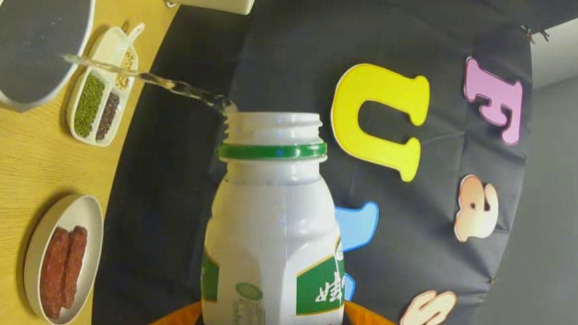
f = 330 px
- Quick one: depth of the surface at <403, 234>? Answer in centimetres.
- It's 82.4 centimetres away.
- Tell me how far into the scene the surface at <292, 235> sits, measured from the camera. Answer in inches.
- Estimated at 3.8 inches.
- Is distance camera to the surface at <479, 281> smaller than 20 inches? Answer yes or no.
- No.
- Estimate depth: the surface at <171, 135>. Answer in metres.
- It's about 0.686 metres away.
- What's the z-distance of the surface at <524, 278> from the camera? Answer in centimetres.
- The camera is 109.4 centimetres from the surface at <524, 278>.
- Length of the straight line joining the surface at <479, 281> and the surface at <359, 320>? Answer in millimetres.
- About 1080 millimetres.
